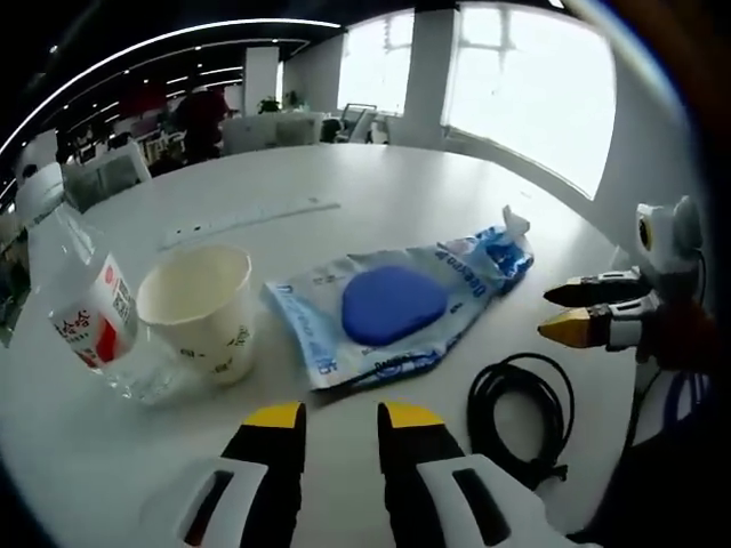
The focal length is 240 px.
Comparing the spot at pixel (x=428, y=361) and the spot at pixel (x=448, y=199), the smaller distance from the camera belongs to the spot at pixel (x=428, y=361).
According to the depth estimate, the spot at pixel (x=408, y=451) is 6.6 cm from the camera.
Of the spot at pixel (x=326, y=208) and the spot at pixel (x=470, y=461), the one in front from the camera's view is the spot at pixel (x=470, y=461).
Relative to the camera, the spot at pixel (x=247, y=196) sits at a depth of 37.6 cm.
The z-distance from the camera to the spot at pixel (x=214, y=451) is 11.3 cm.
